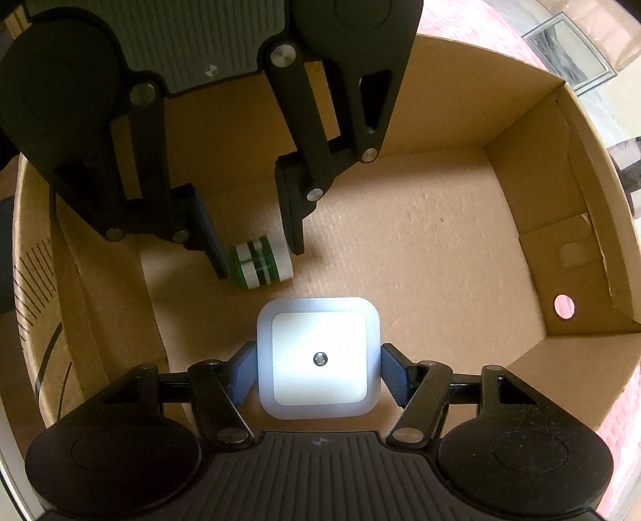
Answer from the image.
Q1. Which of the white square night light at (319,359) and pixel (173,314) is at the front, depth-wise? Answer in a sentence.
A1. The white square night light at (319,359) is in front.

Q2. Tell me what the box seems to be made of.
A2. Cardboard

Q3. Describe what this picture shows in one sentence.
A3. Two black grippers reach into an open cardboard box, one at a small green and white cylinder and the other at a white rounded-square device.

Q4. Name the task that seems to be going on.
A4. Handling small items in a box

Q5. Looking at this photo, what's the depth of pixel (275,259)? Answer in a sentence.
A5. That's 6.7 inches.

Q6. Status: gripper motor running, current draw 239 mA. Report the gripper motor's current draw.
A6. The gripper motor is drawing 239 mA.

Q7. From where this photo was taken, how far away is pixel (274,54)? Answer in a sentence.
A7. I'd say 2.6 inches.

